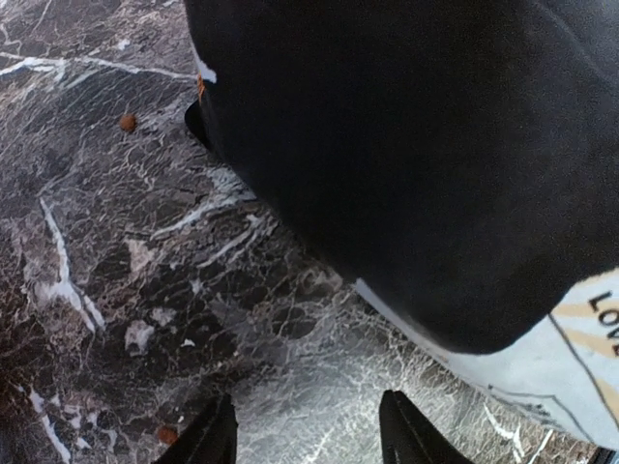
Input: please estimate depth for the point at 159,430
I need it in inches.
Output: It's roughly 4.7 in from the lens.
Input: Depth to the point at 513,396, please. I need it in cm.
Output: Maybe 7.5 cm.
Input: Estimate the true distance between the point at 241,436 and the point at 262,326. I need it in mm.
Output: Just about 53 mm.
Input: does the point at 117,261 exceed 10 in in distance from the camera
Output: Nope
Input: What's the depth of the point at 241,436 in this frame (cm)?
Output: The camera is 12.8 cm from the point at 241,436.
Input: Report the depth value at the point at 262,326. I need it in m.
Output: I'd say 0.142 m.
